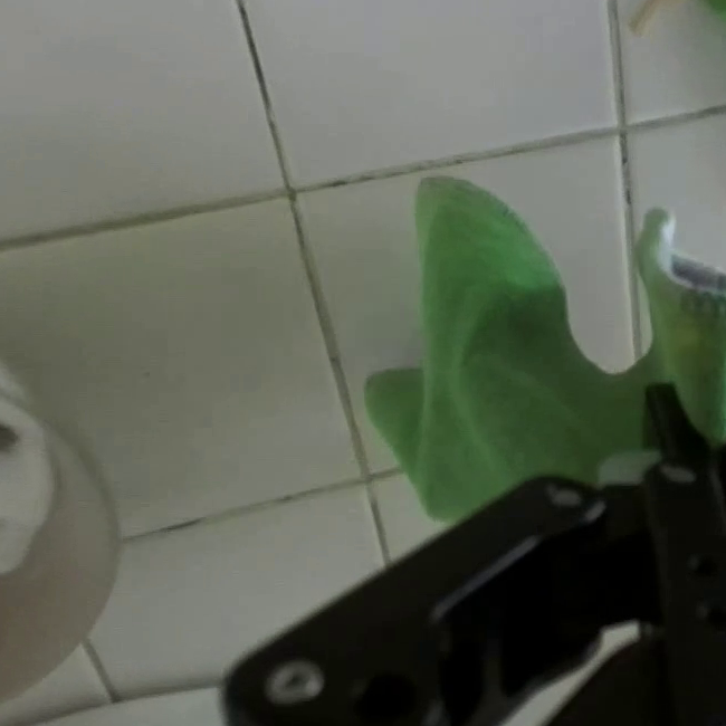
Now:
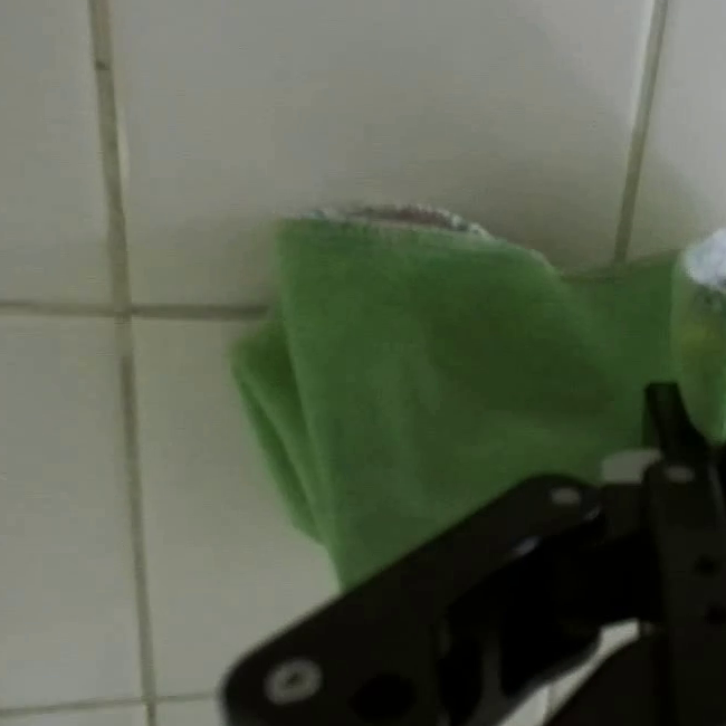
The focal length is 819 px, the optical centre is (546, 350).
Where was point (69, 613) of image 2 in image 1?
hidden
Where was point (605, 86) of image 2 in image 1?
[608, 283]
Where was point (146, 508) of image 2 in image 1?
hidden
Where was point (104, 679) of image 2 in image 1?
hidden
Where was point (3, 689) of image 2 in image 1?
hidden
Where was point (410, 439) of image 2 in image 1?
hidden
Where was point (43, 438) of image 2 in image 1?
[333, 555]
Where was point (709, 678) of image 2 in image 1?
on the gripper
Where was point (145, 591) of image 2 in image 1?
hidden
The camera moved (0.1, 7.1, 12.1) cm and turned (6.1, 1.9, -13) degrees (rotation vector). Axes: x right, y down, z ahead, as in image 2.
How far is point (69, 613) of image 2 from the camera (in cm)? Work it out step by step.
Same point in image 1: hidden, so can't triangulate
Depth by eye ≈ 20.5 cm
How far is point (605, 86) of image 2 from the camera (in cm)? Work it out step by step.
Same point in image 1: (608, 283)
Lens distortion: small
Without the rotation = (608, 283) rotated by (-6.1, -1.9, 13) degrees = (584, 382)
Shift in y = 382 − 86 = 296 px
Pixels from centre = 382 − 350 = 32 px
Depth = (focal length × move down − pixels from centre × move ahead) ÷ shift = (819 × 7.1 − 32 × 12.1) ÷ 296 = (5814.9 − 387.2) ÷ 296 = 5427.7 ÷ 296 = 18.3 cm
